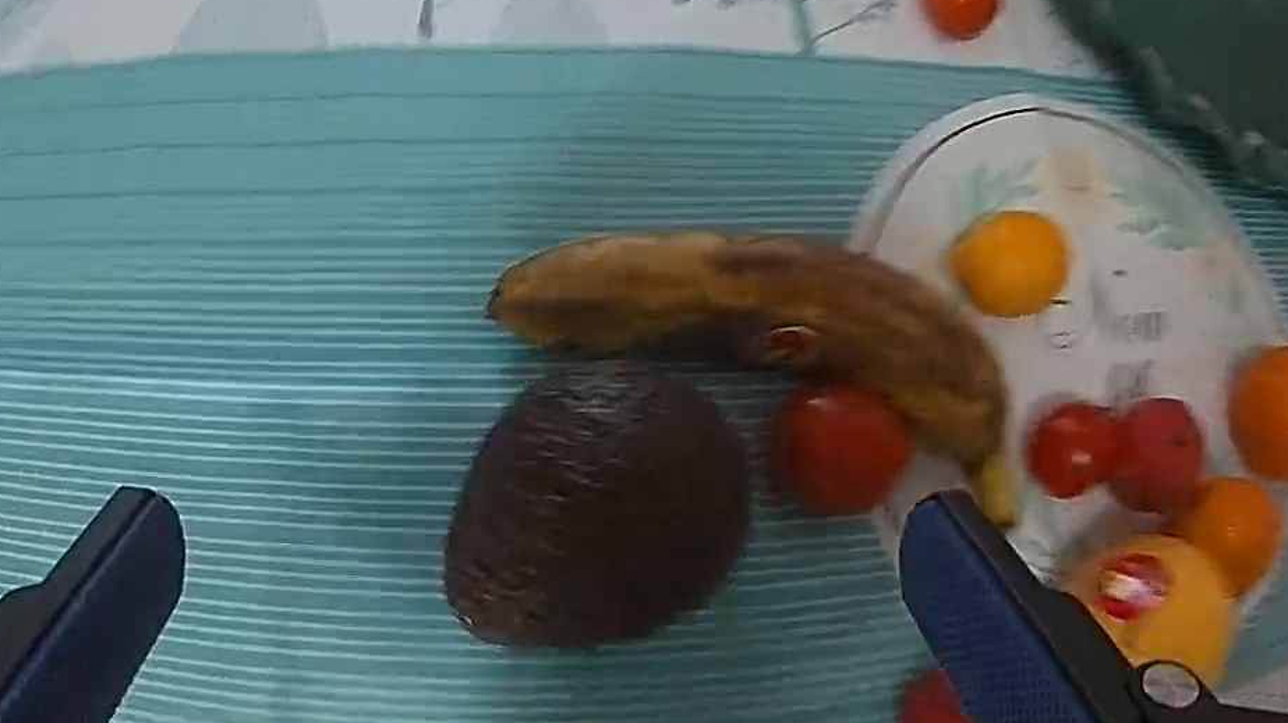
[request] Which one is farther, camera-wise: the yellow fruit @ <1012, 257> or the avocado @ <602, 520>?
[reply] The yellow fruit
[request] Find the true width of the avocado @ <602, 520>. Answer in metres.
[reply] 0.062 m
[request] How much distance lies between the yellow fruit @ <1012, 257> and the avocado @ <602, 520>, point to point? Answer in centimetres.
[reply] 14.2 cm
